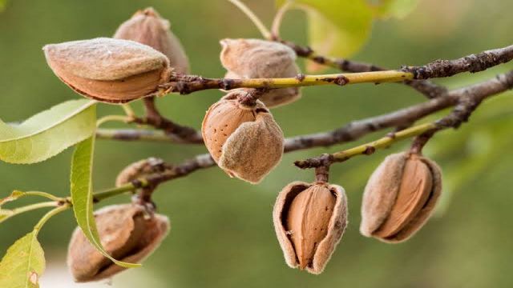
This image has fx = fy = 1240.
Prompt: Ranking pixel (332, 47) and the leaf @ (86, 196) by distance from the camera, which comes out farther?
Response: pixel (332, 47)

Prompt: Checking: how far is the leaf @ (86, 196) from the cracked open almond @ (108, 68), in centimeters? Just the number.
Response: 5.4

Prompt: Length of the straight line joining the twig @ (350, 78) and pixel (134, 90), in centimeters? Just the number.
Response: 6.4

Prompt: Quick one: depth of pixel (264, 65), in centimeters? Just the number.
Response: 41.3

